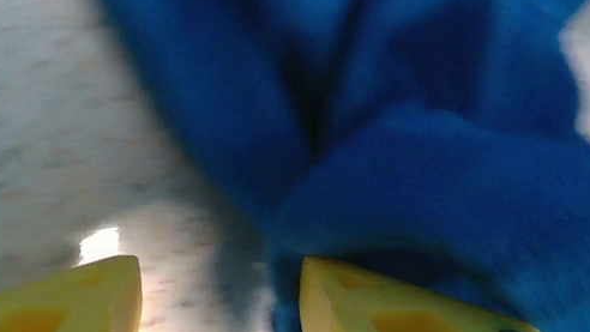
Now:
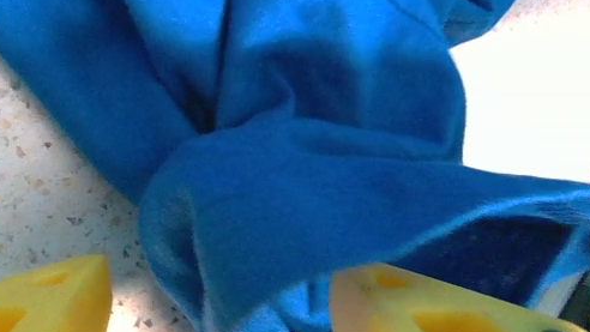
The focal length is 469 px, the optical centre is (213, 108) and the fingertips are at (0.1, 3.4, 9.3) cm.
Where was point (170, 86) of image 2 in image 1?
[278, 55]
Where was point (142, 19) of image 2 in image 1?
out of view
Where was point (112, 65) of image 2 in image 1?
[213, 17]
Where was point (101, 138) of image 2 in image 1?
[187, 98]
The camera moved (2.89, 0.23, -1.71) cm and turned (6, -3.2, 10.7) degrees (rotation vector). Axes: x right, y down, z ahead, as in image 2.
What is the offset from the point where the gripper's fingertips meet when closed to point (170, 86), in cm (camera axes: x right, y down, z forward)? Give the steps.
In image 1: (278, 55)
Lens distortion: small
Corrected for the turn = (278, 55) rotated by (-6, 3.2, -10.7) degrees = (298, 90)
Shift in x = 298 − 170 = 128 px
Pixels from centre = 298 − 213 = 85 px
Depth = (focal length × move right − pixels from centre × move ahead) / shift = (469 × 2.89 − 85 × (-1.71)) / 128 = (1355.41 − (-145.35)) / 128 = 1500.76 / 128 = 11.7 cm
Right of the camera = (x − centre x) × depth / focal length = (170 − 213) × 11.7 / 469 = -1.1 cm
Down from the camera = (y − centre y) × depth / focal length = (86 − 108) × 11.7 / 469 = -0.5 cm
Offset = (right, down, depth) − fingertips = (-1.1, -0.5, 11.7) − (0.1, 3.4, 9.3) = (-1.2, -3.9, 2.4) cm
Between the fingers? no
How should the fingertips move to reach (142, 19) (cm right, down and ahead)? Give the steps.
In image 1: out of view, so can't triangulate
Estimated depth ≈ 11.0 cm
Right of the camera = (x − centre x) × depth / focal length = (142 − 213) × 11.0 / 469 = -1.7 cm
Down from the camera = (y − centre y) × depth / focal length = (19 − 108) × 11.0 / 469 = -2.1 cm
Offset = (right, down, depth) − fingertips = (-1.7, -2.1, 11.0) − (0.1, 3.4, 9.3) = (-1.8, -5.5, 1.7) cm
Between the fingers? no
